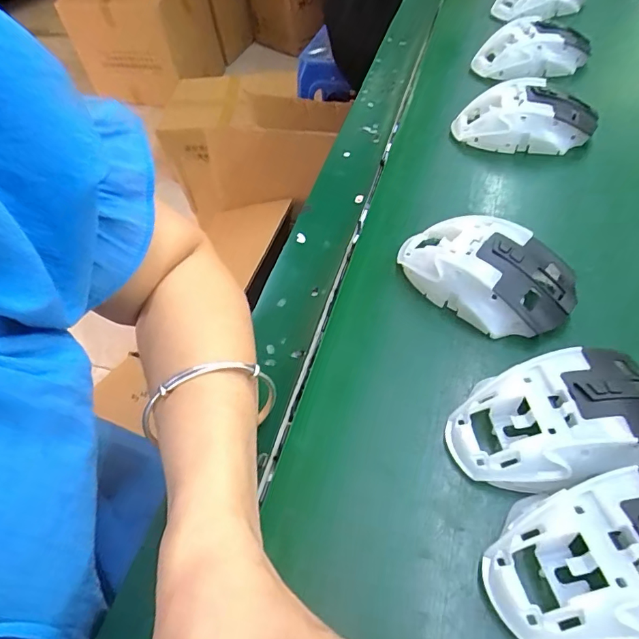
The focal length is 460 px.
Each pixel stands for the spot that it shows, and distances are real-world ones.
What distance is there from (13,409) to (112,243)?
9.3cm

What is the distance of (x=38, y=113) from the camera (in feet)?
0.550

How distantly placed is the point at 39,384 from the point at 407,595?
0.596 feet

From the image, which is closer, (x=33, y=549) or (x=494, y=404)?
(x=33, y=549)

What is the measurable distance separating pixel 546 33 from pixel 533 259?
299 millimetres

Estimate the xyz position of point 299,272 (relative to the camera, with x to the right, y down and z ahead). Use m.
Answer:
(-0.015, -0.034, 0.341)

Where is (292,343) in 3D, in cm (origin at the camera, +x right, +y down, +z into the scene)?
(-1.7, 1.5, 30.1)

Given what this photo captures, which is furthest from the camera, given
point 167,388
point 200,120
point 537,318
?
point 200,120

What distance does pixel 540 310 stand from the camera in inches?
11.00

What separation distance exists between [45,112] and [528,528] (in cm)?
25.6

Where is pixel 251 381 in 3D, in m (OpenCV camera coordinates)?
(-0.035, 0.032, 0.240)

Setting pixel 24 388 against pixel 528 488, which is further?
pixel 528 488

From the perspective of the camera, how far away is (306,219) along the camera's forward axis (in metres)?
0.372

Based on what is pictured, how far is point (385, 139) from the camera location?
1.418 feet

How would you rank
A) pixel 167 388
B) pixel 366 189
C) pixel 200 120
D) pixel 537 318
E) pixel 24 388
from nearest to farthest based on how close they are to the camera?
1. pixel 24 388
2. pixel 167 388
3. pixel 537 318
4. pixel 366 189
5. pixel 200 120

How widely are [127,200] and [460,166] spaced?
0.289 metres

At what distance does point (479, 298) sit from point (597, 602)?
6.42 inches

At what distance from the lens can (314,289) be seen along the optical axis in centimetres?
32.9

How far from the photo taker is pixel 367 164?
412mm

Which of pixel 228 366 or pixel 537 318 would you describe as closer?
pixel 228 366

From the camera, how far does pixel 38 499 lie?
6.86 inches

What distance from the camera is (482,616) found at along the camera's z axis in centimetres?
20.5

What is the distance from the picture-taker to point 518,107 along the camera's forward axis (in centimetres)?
38.1
